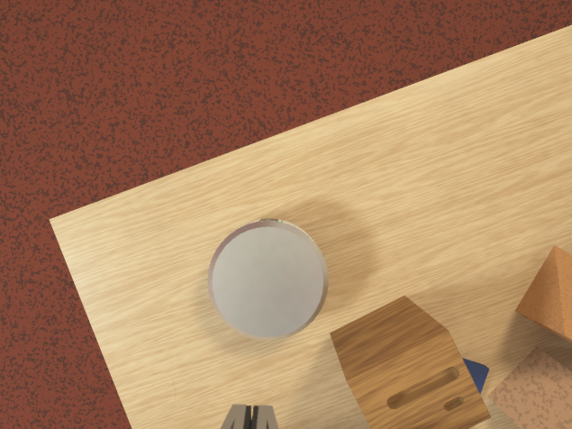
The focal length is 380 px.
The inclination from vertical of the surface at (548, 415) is 27°.
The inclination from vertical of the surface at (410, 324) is 0°.
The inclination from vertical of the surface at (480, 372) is 90°.
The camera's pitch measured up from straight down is 3°.
